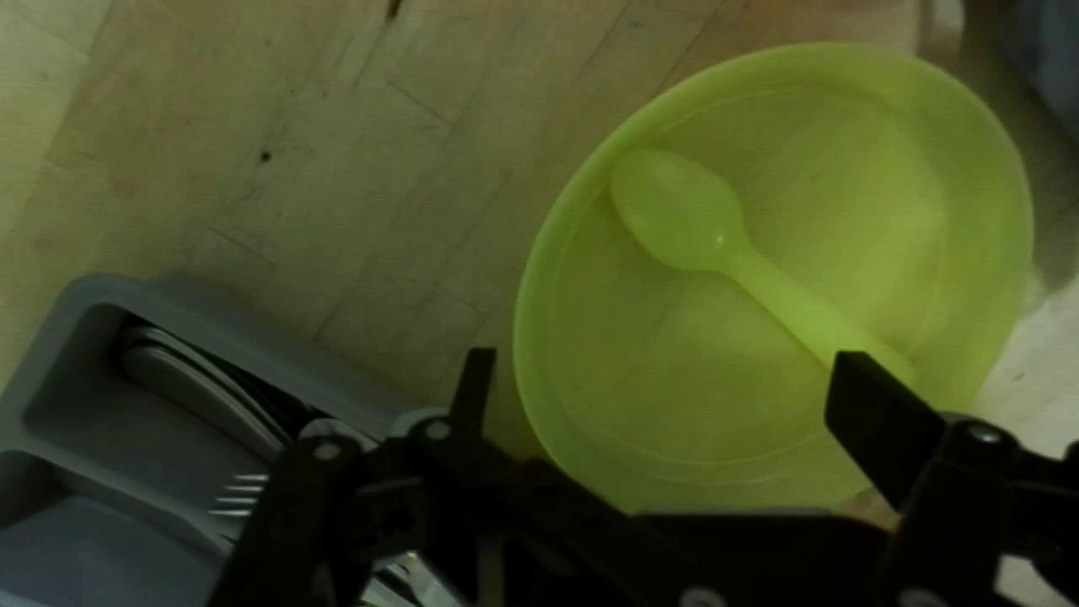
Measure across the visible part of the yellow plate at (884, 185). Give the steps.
Physical size ≈ 19.3 cm
Edges: (521, 280), (1031, 274)
Size in the image = sqrt((1031 - 521)^2 + (280 - 274)^2) = 510 px
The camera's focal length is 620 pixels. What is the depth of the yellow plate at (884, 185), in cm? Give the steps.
Depth = focal length * physical size / size in the image = 620 * 19.3 / 510 = 23.5 cm
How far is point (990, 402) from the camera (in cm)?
27.1
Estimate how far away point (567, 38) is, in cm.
18.8
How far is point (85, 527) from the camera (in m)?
0.22
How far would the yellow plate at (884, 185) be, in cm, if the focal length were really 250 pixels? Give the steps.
Depth = focal length * physical size / size in the image = 250 * 19.3 / 510 = 9.5 cm
